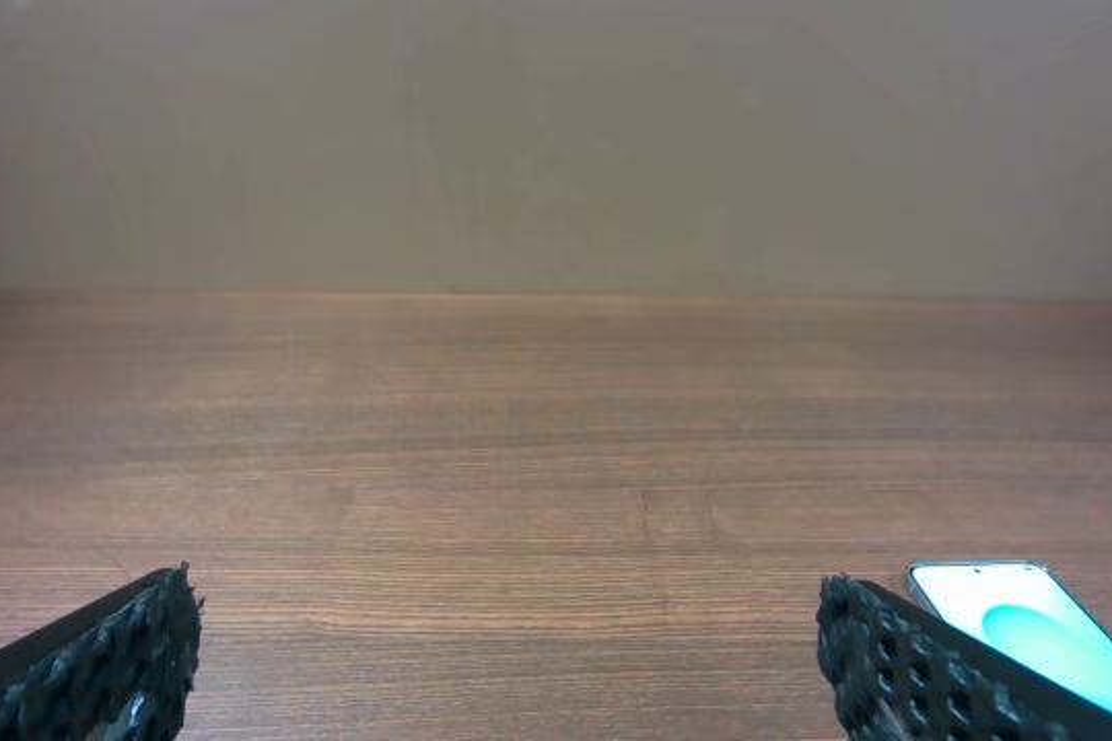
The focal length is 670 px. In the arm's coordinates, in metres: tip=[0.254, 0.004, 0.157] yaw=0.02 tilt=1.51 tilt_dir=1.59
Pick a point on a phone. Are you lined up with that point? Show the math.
Phone: pixel (1003, 600)
Where the gripper would land, going straight down: below the image
Gap right in the image ~ 0.228 m
Gap up in the image ~ 0.150 m
Image right, in the arm's axes = (cos(yaw), sin(yaw)) = (cos(0.02), sin(0.02)) = (1.000, 0.020)
Image up, in the arm's axes = (-sin(yaw), cos(yaw)) = (-0.020, 1.000)
Move = gap right * image right + gap up * image up = 0.228 * (1.000, 0.020) + 0.150 * (-0.020, 1.000) = (0.225, 0.155) m
Goal = tip + move = (0.254, 0.004) + (0.225, 0.155) = (0.479, 0.159) m
Length of the move = sqrt(0.225**2 + 0.155**2) = 0.273 m
Lined up (within 0.02 m)? 0.273 >= 0.02, so no
